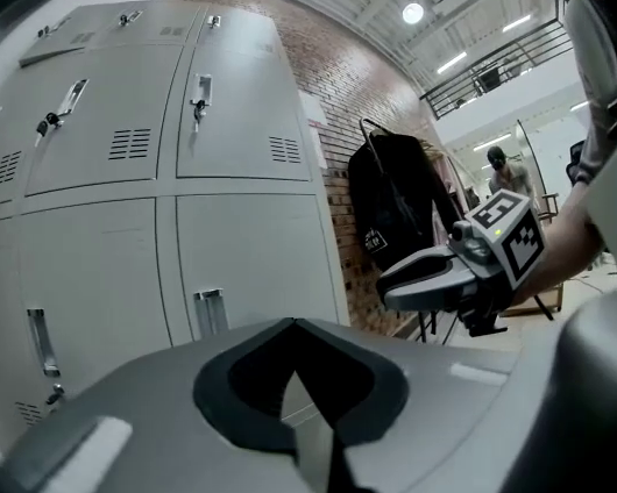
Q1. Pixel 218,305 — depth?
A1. 23.4 cm

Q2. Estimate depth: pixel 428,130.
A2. 283.3 cm

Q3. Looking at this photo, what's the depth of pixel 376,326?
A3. 105.0 cm

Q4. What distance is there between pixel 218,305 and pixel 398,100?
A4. 350.2 cm

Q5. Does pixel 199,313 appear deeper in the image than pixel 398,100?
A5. No

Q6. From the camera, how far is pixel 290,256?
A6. 31.1 cm

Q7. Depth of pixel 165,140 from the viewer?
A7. 20.7 cm

